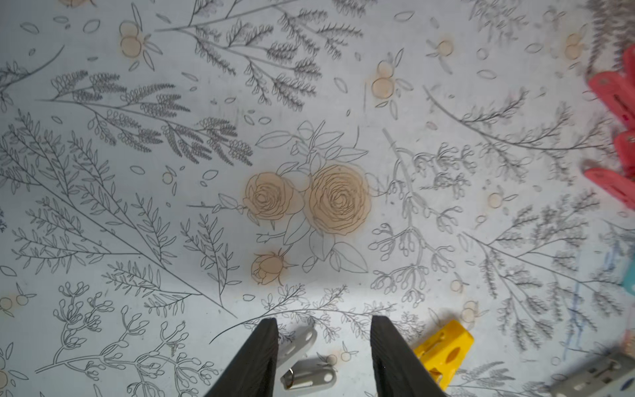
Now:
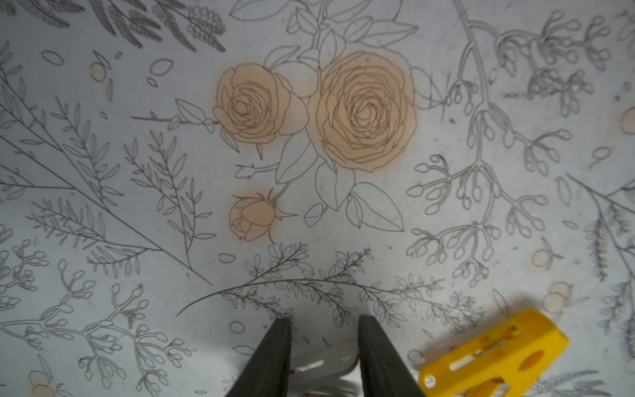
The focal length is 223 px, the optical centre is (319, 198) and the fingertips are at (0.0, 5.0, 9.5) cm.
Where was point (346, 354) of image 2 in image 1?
[333, 363]
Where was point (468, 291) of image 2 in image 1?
[413, 311]
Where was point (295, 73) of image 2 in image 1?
[296, 177]
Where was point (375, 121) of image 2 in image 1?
[346, 204]
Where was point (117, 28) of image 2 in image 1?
[183, 152]
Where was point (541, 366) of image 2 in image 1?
[459, 358]
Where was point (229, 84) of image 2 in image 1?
[254, 184]
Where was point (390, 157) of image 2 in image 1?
[356, 226]
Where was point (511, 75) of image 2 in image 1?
[423, 176]
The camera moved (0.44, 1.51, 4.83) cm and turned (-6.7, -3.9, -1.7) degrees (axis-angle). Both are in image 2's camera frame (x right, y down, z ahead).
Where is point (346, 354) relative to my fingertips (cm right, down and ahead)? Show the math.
Match in image 1: (333, 363)
Lens distortion: small, but non-square pixels can throw off triangulation
Estimated depth ≈ 9.3 cm
Right of the camera ≈ 1.1 cm
Down from the camera ≈ 6.1 cm
From the fingertips = (right, down, depth) - fingertips = (1.1, 6.1, 9.3) - (0.0, 5.0, 9.5) = (1.1, 1.1, -0.2) cm
Would closing now pinch that exact spot? yes
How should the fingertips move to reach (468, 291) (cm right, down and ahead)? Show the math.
Match in image 1: (413, 311)
Lens distortion: small
With the camera's turn undone = (413, 311) rotated by (6.7, 3.9, 1.7) degrees = (423, 286)
Shift in x = 423 - 468 = -45 px
Pixels from centre = 423 - 319 = 104 px
Depth = (focal length · move right - pixels from centre · move ahead) / shift = (223 · 0.44 - 104 · 4.83) / (-45) = (98.12 - 502.32) / (-45) = -404.2 / (-45) = 9.0 cm
Right of the camera ≈ 6.0 cm
Down from the camera ≈ 3.5 cm
From the fingertips = (right, down, depth) - fingertips = (6.0, 3.5, 9.0) - (0.0, 5.0, 9.5) = (6.0, -1.5, -0.5) cm
Would closing now pinch that exact spot? no
